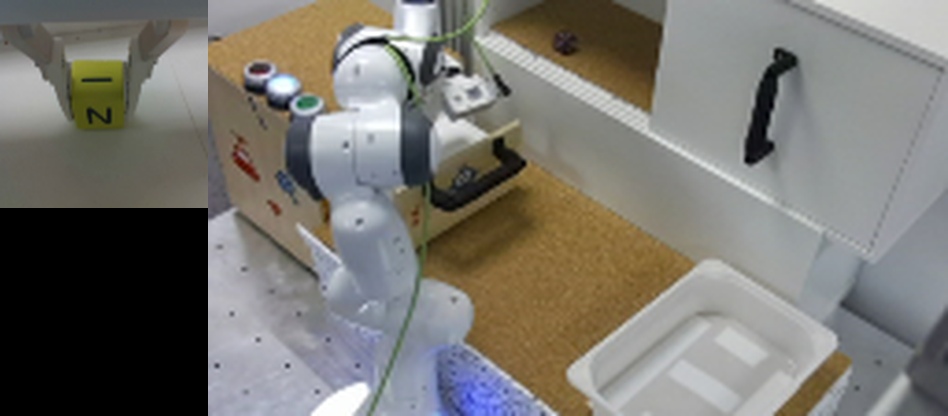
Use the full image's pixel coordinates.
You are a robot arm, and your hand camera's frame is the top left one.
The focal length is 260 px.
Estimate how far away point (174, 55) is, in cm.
22.6
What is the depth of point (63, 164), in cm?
17.4
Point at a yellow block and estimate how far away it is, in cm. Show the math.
Position in the image: (102, 102)
Endpoints: (99, 60), (99, 127)
Size in pixels = 127 - 60 = 67 px
Real size ~ 4.5 cm
Depth = focal length * real size / size in pixels = 260 * 4.5 / 67 = 17.5 cm
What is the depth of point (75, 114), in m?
0.18
